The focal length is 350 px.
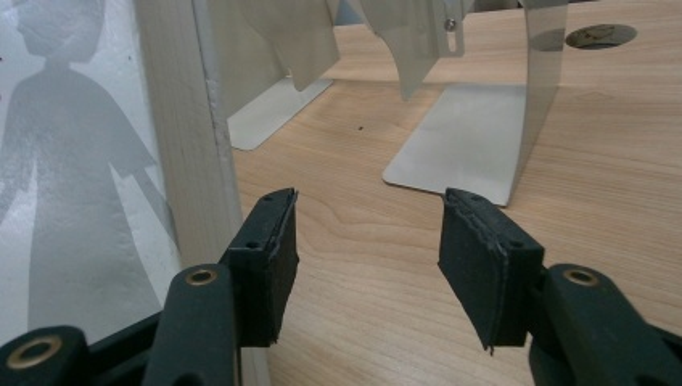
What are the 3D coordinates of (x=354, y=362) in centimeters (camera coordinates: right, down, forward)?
(0.6, 7.6, 15.5)

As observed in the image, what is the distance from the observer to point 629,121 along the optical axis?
0.21 meters

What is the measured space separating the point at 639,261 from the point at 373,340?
0.12 m

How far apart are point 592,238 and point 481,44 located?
0.826 ft

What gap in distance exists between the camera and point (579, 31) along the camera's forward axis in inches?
12.13

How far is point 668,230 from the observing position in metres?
0.16

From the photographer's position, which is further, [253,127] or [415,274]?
[253,127]

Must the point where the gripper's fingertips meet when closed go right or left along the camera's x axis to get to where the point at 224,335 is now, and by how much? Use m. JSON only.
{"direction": "left", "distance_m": 0.027}

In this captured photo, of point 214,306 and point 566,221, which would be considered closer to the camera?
point 214,306

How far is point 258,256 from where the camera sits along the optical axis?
0.07 metres

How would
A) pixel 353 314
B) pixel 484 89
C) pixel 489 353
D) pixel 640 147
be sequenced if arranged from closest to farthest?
pixel 489 353 → pixel 353 314 → pixel 640 147 → pixel 484 89

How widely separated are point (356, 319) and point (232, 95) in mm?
306

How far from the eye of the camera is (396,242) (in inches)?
7.78

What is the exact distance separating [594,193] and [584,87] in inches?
4.32

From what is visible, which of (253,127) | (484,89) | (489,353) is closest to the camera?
(489,353)

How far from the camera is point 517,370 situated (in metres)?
0.13

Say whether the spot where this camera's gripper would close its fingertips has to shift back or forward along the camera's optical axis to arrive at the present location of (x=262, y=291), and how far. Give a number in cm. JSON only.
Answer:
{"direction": "back", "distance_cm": 3.9}

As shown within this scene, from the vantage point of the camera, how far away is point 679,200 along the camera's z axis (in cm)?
16.6

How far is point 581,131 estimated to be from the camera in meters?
0.22

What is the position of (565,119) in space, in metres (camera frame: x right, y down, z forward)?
(0.149, -0.048, 0.230)

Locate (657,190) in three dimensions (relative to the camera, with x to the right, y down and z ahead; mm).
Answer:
(158, -1, 173)

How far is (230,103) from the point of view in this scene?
392 mm

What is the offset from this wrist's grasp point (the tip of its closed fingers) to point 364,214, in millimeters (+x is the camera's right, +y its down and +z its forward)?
(6, 7, 109)

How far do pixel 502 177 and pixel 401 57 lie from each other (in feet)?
0.36

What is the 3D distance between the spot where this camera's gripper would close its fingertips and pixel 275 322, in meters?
0.05

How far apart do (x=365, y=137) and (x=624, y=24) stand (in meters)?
0.24

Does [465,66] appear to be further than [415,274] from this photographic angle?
Yes
